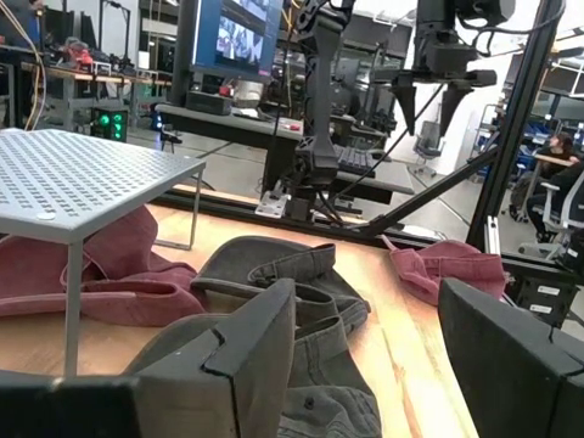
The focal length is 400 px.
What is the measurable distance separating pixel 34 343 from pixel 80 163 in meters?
0.181

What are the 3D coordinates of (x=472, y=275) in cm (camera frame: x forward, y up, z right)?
(60.2, -9.0, 28.8)

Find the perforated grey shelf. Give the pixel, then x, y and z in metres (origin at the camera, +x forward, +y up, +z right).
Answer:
(46,177), at (0.366, 0.037, -0.214)

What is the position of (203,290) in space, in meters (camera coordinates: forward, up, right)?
(0.444, -0.079, -0.096)

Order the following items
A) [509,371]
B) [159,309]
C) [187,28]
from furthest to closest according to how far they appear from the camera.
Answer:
[187,28]
[159,309]
[509,371]

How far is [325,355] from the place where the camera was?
350 mm

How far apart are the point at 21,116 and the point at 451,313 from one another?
4838 mm

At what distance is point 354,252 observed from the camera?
2.395 ft

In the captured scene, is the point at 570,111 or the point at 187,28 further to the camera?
the point at 570,111

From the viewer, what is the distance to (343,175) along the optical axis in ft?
3.779

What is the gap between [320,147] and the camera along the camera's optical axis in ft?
2.427

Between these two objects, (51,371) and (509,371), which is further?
(51,371)

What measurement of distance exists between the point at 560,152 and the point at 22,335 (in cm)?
601.6

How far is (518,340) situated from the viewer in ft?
0.216

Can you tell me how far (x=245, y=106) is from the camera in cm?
136.5

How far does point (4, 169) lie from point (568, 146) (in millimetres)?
6030

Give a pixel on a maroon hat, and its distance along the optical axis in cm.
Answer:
(96, 275), 44.6 cm

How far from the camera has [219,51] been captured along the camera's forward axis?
1.182 m

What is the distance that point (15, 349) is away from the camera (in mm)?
352
